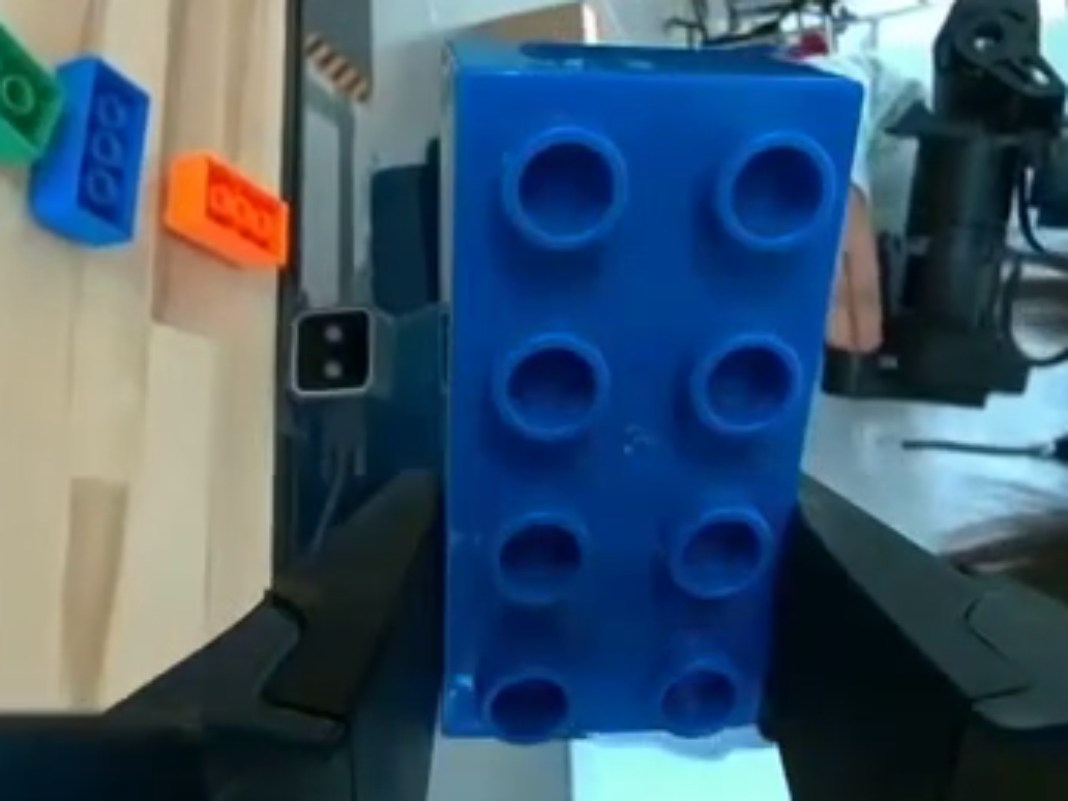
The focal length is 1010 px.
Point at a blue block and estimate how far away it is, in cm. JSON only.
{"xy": [647, 166], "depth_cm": 8.7}
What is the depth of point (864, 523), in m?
0.090
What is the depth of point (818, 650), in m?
0.081
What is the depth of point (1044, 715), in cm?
5.9
